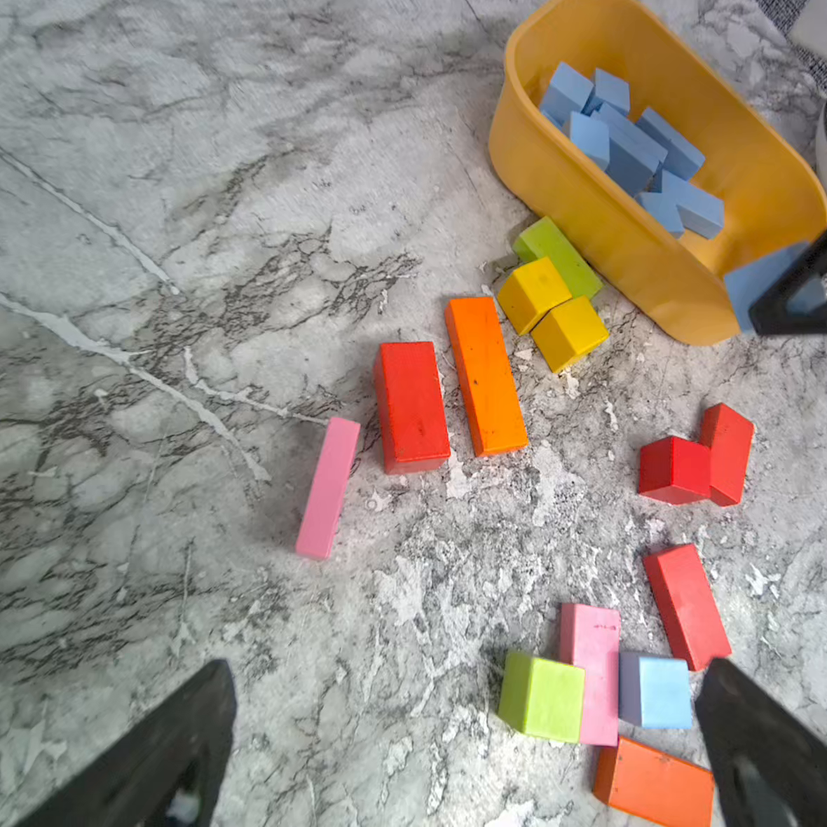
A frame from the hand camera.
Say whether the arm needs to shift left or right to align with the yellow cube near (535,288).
right
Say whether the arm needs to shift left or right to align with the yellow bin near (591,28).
right
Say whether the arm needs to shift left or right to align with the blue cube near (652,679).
right
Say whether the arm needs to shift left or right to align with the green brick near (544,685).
right
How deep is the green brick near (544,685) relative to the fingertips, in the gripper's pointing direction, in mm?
about 75 millimetres
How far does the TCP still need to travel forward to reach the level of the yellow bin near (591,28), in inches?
about 14.2 inches
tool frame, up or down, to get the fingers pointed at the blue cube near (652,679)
down
